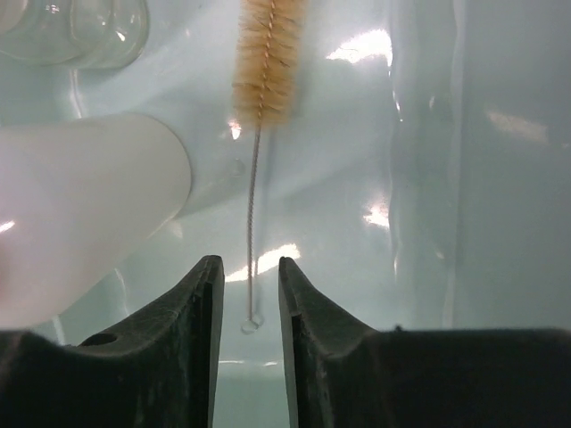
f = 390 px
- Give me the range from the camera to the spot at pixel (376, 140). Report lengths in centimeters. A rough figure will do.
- approximately 18 centimeters
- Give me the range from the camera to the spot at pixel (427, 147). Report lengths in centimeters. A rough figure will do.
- approximately 18 centimeters
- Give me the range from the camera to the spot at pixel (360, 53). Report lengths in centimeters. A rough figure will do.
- approximately 17 centimeters
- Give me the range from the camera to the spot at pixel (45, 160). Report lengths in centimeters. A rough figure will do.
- approximately 11 centimeters
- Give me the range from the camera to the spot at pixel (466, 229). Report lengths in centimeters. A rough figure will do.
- approximately 19 centimeters
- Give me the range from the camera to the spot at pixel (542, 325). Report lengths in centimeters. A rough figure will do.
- approximately 20 centimeters
